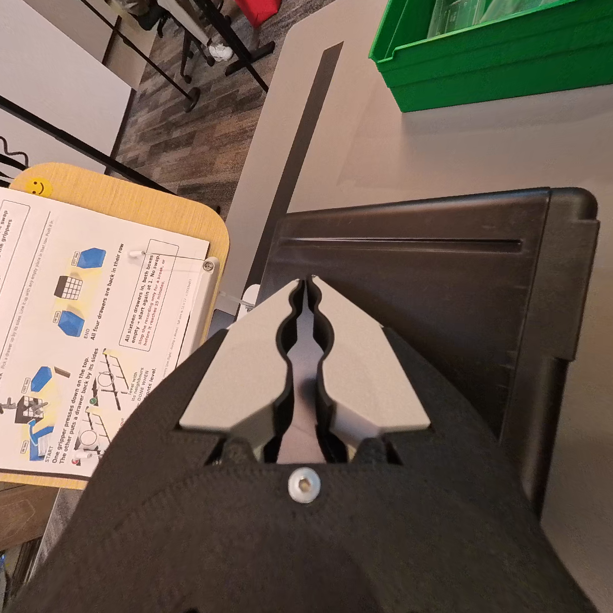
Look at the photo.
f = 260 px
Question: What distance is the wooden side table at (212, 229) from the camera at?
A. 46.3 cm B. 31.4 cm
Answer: B

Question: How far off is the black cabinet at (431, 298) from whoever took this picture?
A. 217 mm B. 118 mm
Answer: B

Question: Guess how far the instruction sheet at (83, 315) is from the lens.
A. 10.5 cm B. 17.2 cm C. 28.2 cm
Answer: C

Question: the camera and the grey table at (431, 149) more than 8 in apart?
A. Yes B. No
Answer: A

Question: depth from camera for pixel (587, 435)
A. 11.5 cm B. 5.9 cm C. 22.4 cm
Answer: C

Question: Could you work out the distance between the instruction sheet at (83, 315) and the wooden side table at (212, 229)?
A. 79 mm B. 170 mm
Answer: B

